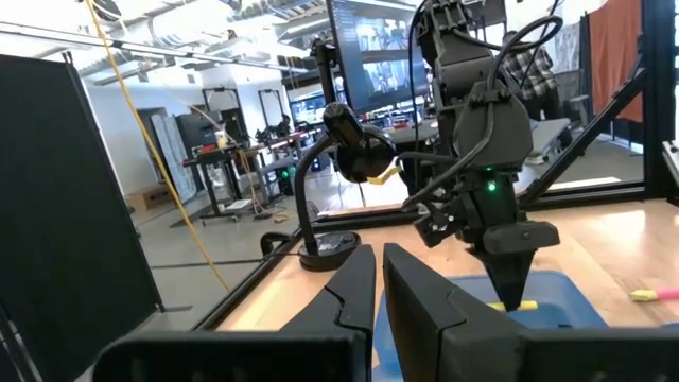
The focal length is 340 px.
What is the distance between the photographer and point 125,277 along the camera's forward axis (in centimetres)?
226.7

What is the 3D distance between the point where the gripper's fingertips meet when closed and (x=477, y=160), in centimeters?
22.4

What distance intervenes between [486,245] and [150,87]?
18.138ft

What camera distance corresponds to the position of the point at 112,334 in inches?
83.73

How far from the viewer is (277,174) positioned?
4.63 m

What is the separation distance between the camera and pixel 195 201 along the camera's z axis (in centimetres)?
511.2

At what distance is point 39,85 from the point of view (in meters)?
1.91

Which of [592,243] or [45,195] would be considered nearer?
[592,243]

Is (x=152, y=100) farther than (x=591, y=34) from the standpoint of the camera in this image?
Yes

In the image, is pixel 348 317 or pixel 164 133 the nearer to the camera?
pixel 348 317

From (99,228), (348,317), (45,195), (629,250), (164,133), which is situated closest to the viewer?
(348,317)

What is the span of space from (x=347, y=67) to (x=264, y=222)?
10.121 feet

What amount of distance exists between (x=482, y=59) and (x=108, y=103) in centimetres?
546.0

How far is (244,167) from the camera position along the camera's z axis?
165.40 inches

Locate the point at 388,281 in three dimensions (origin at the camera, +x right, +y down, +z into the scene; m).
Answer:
(0.013, 0.024, 0.096)

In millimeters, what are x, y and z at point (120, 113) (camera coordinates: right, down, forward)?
(-3070, -1144, 4715)

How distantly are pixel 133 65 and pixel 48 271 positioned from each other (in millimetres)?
3824

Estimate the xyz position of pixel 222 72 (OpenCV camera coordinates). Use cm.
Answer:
(-175.8, -180.0, 501.2)

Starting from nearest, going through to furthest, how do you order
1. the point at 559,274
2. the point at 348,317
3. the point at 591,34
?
the point at 348,317 → the point at 559,274 → the point at 591,34

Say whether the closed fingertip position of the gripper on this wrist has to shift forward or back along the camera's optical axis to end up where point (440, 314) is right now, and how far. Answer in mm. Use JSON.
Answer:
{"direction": "back", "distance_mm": 46}

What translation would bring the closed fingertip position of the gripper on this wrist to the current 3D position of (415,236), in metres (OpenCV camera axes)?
(0.139, 0.063, 0.593)

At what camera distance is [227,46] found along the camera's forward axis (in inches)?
189.43

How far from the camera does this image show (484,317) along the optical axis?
0.06 metres

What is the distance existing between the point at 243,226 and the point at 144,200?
192.1 centimetres

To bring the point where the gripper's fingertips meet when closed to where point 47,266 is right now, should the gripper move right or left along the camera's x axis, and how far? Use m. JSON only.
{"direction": "left", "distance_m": 1.576}

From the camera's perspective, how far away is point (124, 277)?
7.439 ft

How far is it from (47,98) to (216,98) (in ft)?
9.01
